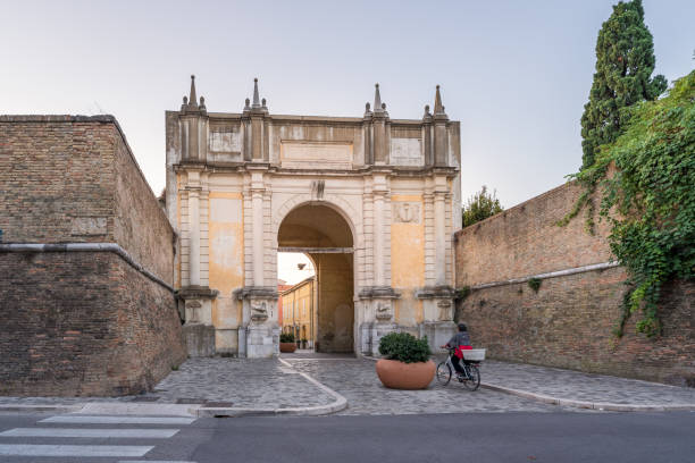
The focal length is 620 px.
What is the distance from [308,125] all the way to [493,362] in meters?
11.5

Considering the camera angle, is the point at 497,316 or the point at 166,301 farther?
the point at 497,316

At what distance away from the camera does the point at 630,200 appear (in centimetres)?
1355

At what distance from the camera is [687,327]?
1202 cm

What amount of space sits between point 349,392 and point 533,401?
358 centimetres

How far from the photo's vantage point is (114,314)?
1054 centimetres

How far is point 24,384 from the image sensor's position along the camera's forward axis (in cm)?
1008

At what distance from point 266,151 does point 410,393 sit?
46.2 ft

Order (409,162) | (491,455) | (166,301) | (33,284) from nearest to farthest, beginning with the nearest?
(491,455) < (33,284) < (166,301) < (409,162)

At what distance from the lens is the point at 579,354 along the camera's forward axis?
15.4 m

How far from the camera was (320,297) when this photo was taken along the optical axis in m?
31.0

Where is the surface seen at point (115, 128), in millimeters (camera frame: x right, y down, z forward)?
(-4220, -1868, 11234)

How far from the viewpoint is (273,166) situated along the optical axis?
78.2 feet

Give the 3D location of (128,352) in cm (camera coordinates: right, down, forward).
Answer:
(-379, 210, 1073)

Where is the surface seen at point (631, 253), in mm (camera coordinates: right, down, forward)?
(6079, 473, 13211)

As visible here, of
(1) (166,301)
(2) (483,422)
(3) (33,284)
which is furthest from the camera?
(1) (166,301)

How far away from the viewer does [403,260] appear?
80.7 feet

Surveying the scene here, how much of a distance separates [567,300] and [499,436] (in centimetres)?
995

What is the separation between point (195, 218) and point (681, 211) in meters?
16.7

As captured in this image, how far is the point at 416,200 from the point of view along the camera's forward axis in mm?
25031

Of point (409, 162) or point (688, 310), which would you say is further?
point (409, 162)

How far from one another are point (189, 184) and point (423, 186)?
9.19 meters

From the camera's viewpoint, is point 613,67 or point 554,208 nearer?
point 554,208
